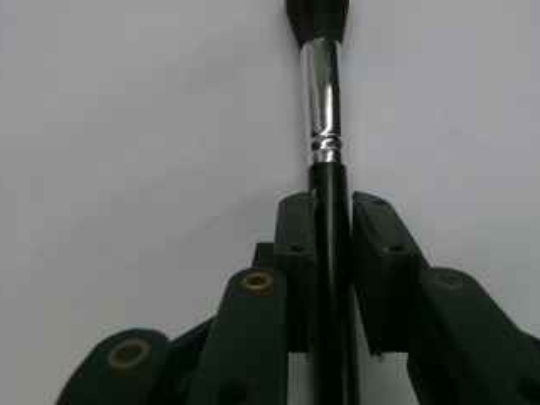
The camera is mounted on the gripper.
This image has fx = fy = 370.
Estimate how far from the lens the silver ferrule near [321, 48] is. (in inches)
4.3 inches
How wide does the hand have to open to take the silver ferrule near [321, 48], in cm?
1.0 centimetres
